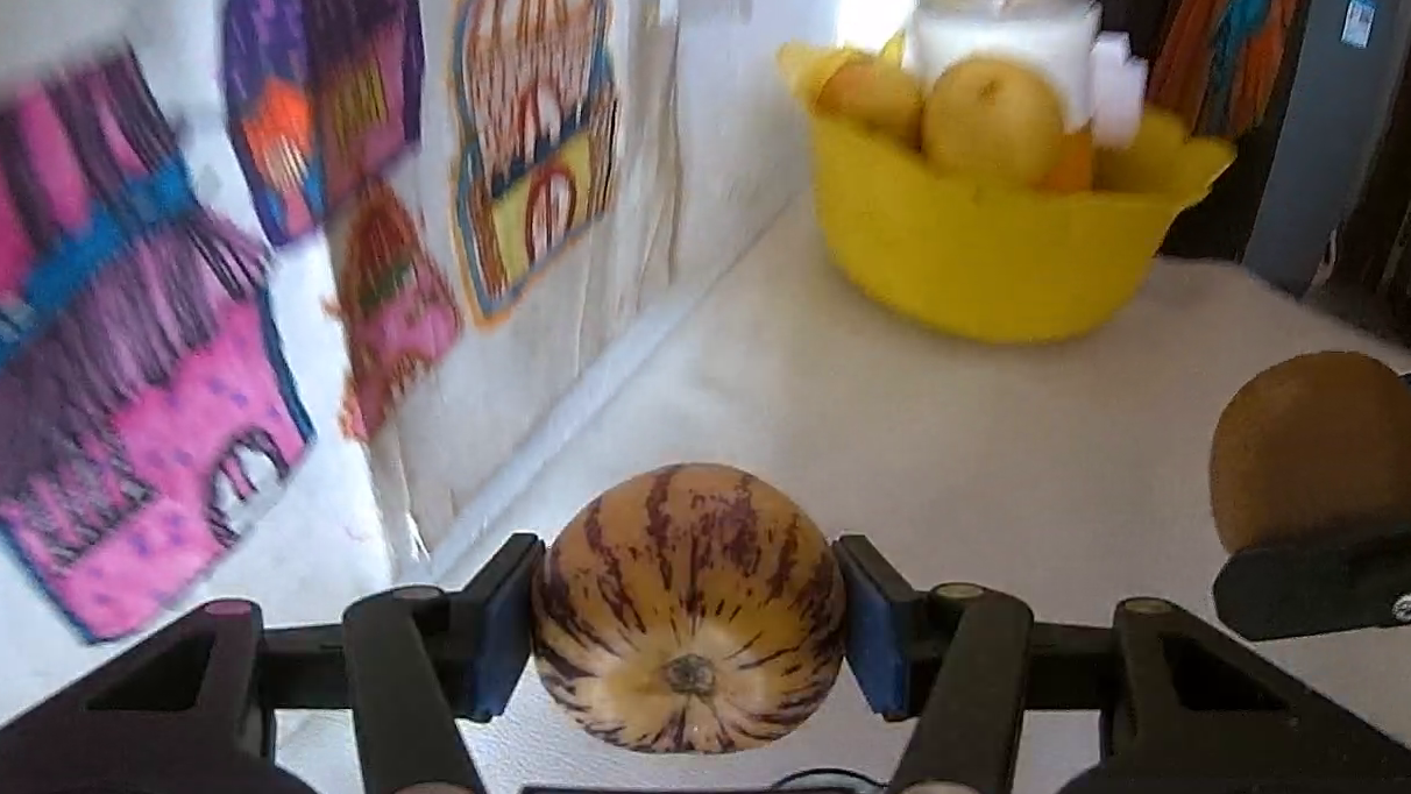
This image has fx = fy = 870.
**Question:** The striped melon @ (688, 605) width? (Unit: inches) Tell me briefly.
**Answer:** Side to side, the width of the striped melon @ (688, 605) is about 1.9 in.

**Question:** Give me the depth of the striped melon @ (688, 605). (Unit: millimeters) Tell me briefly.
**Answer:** In camera coordinates, the striped melon @ (688, 605) has a depth of 121 mm.

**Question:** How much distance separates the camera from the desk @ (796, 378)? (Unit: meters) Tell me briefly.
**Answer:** In camera coordinates, the desk @ (796, 378) has a depth of 0.359 m.

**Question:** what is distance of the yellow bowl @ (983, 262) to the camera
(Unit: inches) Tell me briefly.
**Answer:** From the lens, the yellow bowl @ (983, 262) is about 13.3 in away.

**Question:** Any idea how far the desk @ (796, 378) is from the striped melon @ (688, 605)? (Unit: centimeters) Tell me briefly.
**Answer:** The distance of the desk @ (796, 378) from the striped melon @ (688, 605) is about 24.4 cm.

